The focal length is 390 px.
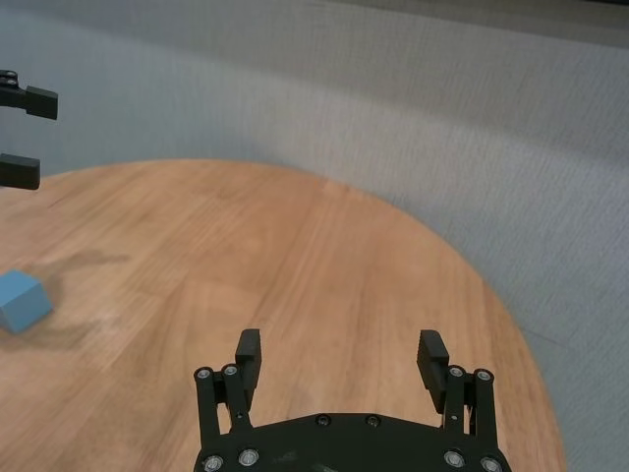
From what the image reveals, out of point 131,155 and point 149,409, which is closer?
point 149,409

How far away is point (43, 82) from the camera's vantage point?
73.9cm

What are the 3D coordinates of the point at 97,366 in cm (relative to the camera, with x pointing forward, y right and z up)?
(27.0, -15.2, -9.0)

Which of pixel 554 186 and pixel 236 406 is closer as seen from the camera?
pixel 236 406

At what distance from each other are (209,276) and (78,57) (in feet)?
1.813

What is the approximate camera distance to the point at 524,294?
467mm

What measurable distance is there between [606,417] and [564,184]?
0.324m

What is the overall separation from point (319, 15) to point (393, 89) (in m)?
0.118

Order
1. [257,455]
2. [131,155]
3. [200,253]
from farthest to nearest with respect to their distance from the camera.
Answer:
[131,155] > [200,253] > [257,455]

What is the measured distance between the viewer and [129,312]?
12.27 inches

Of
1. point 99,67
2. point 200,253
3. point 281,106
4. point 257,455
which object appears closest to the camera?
point 257,455

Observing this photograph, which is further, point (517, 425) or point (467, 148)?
point (467, 148)

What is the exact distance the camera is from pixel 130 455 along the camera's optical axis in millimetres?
225

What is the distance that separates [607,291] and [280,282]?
1.171 feet

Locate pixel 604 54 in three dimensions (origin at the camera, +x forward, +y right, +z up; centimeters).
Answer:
(32.8, 24.8, 15.7)

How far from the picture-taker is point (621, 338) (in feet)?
1.428

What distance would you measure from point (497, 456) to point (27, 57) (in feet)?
3.125

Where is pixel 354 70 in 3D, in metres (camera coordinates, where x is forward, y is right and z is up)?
(0.442, 0.046, 0.192)

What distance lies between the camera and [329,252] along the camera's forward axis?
15.70 inches

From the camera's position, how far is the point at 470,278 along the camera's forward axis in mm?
383

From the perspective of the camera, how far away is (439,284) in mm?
371

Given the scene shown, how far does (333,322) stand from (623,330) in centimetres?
34.9

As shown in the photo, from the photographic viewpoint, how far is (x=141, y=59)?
0.592 meters
